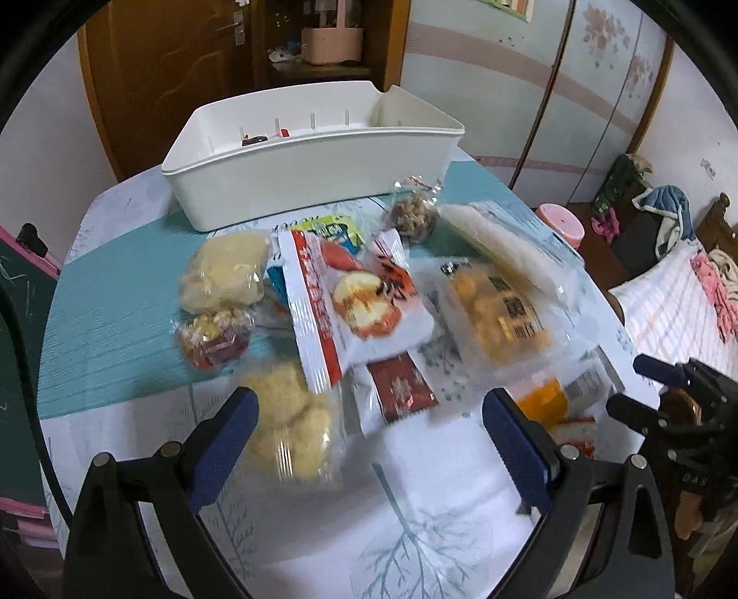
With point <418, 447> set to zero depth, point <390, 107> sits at 201 millimeters.
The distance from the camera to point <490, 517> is 137 millimeters.
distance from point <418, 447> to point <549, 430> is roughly 98 millimeters
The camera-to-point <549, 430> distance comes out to 160 millimeters.
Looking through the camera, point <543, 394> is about 162 millimeters away.
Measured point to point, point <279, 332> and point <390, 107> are 395 millimeters apart.
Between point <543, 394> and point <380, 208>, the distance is 233 millimeters.
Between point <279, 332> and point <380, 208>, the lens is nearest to point <279, 332>.
